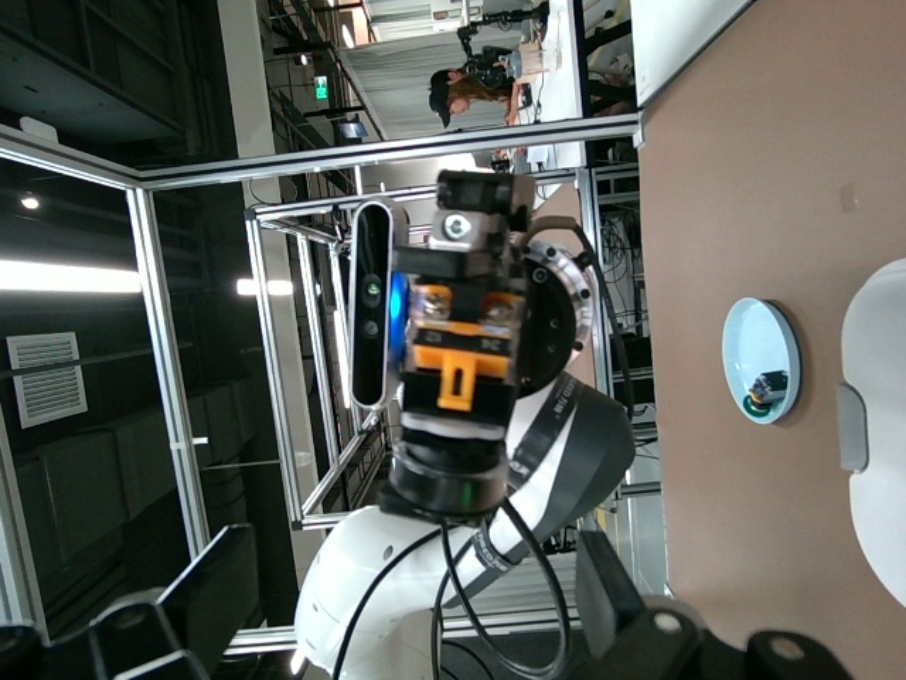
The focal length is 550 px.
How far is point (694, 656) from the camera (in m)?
0.097
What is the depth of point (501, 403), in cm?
26.3
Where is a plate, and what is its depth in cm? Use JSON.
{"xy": [759, 339], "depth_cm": 78.5}
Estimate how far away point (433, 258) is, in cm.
24.9
